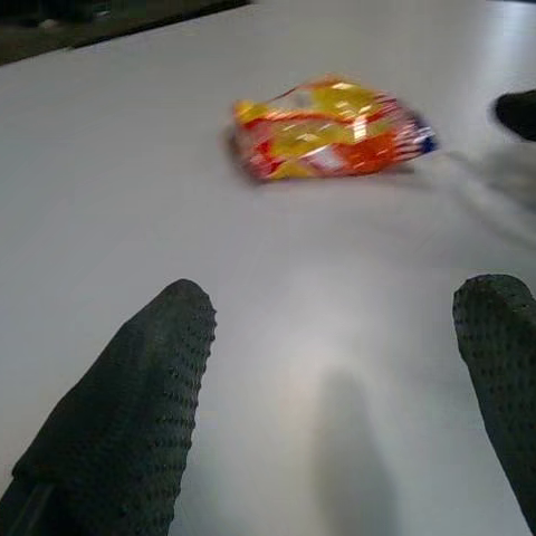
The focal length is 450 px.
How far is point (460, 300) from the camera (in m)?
0.10
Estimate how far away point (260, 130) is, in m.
0.29
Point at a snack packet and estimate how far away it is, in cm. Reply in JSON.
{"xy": [332, 127], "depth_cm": 30.0}
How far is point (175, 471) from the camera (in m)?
0.08
